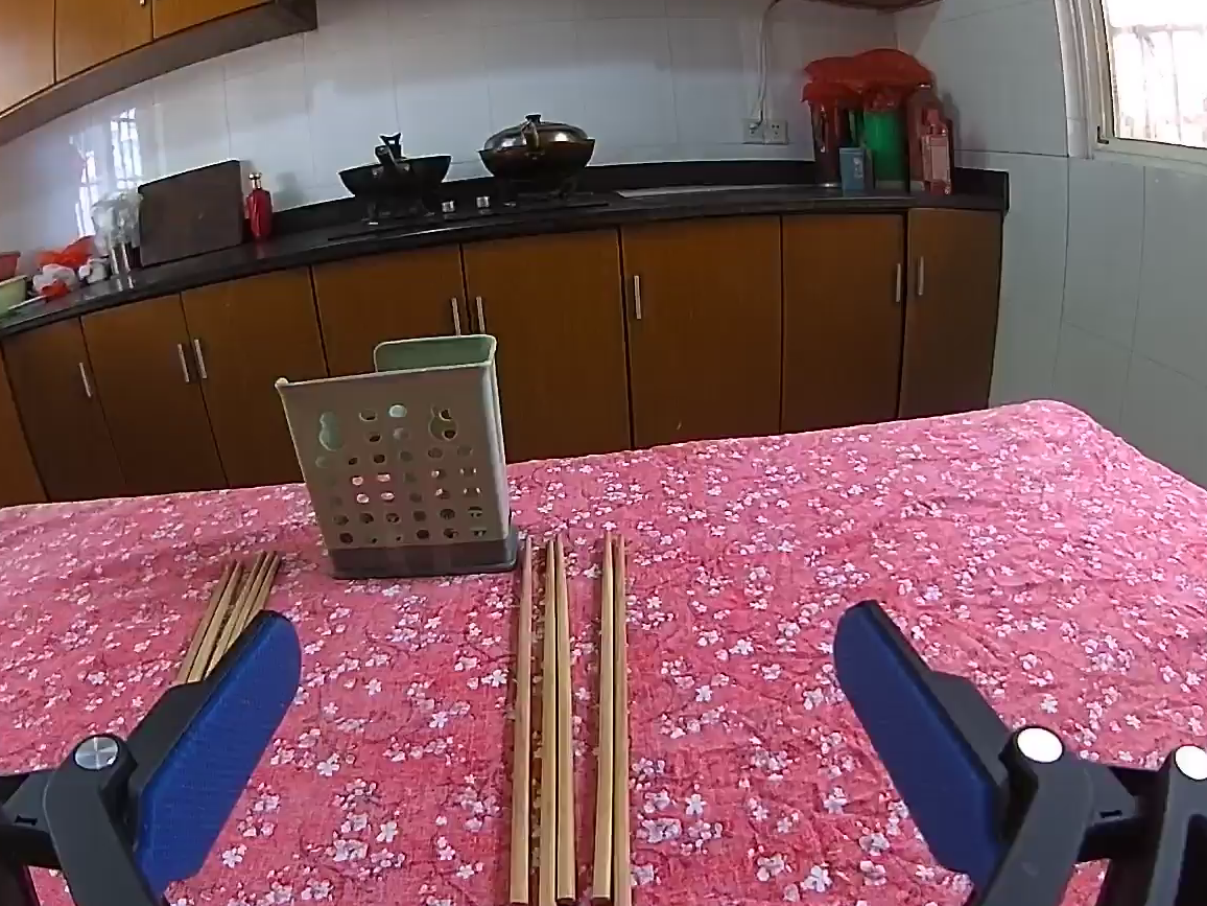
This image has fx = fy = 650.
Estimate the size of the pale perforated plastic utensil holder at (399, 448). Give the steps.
True size ≈ 15.7 cm
Edge pixels: (383, 343), (408, 575)
Size in pixels = √((408 − 383)² + (575 − 343)²) = 233 px
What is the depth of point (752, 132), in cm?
197.4
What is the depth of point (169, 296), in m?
1.459
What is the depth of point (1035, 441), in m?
0.515
